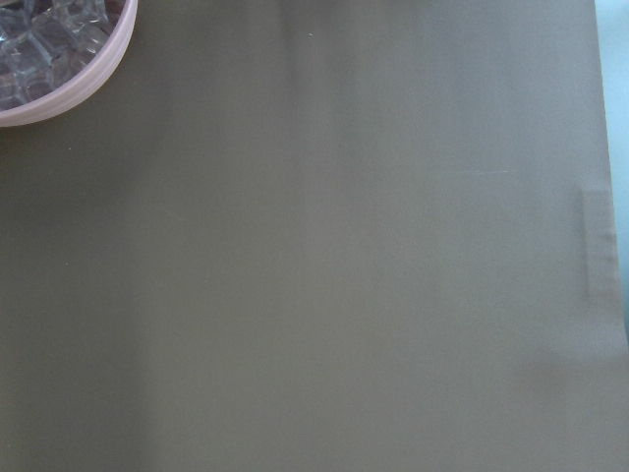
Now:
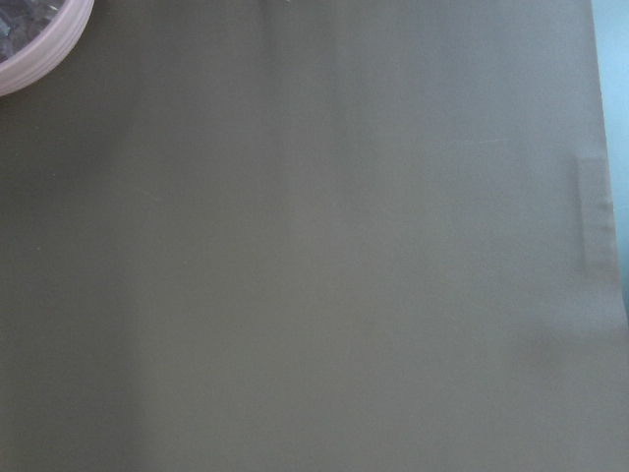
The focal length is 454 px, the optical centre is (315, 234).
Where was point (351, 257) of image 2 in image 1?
[363, 279]
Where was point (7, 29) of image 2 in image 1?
[49, 58]
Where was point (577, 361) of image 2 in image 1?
[579, 387]
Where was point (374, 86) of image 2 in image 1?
[390, 117]
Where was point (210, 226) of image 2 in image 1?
[230, 247]
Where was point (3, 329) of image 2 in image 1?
[29, 340]
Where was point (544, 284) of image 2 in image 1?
[549, 311]
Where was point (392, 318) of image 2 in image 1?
[401, 339]
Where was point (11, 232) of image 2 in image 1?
[41, 247]
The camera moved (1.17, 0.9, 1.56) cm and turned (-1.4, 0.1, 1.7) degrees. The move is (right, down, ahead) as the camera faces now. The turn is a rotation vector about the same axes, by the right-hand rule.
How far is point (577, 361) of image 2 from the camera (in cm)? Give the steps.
In image 1: (579, 387)
Lens distortion: small
Without the rotation = (579, 387) rotated by (1.4, -0.1, -1.7) degrees = (580, 367)
Shift in y = 367 - 361 = 6 px, too small to triangulate
Depth ≈ 40.2 cm
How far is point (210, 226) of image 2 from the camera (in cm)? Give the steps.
In image 1: (230, 247)
Lens distortion: small
Without the rotation = (230, 247) rotated by (1.4, -0.1, -1.7) degrees = (229, 238)
Shift in x = 229 - 210 = 19 px
Pixels from centre = 229 - 315 = -86 px
Depth = (focal length × move right - pixels from centre × move ahead) / shift = (454 × 1.17 - (-86) × 1.56) / 19 = (531.18 - (-134.16)) / 19 = 665.34 / 19 = 35.0 cm
